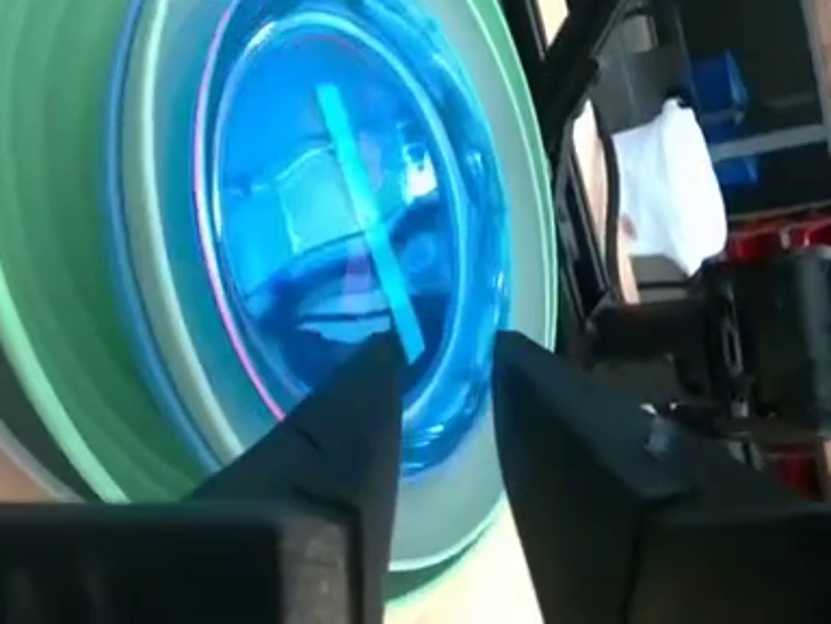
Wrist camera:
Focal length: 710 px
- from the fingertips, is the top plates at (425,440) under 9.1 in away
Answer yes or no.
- Yes.
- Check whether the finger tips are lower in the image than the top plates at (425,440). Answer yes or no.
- No.
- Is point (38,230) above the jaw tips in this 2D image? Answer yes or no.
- Yes.
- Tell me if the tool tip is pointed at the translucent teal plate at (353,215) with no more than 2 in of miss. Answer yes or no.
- Yes.
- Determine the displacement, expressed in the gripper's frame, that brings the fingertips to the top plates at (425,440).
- 0.2 in right, then 2.9 in down, then 3.1 in forward.
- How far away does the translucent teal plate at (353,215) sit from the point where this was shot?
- About 8.5 in.
